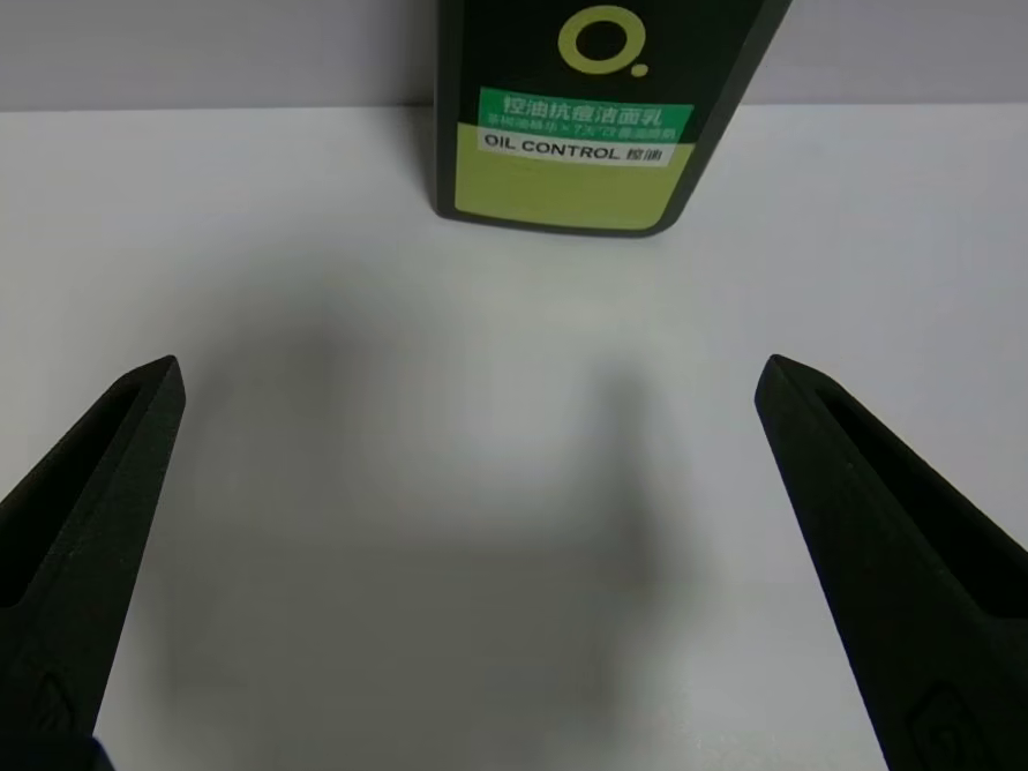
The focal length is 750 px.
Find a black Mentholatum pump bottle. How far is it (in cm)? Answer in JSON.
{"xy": [594, 80], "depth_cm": 14.8}
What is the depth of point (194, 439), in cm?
18.8
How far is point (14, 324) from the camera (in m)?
0.202
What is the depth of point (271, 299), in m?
0.203
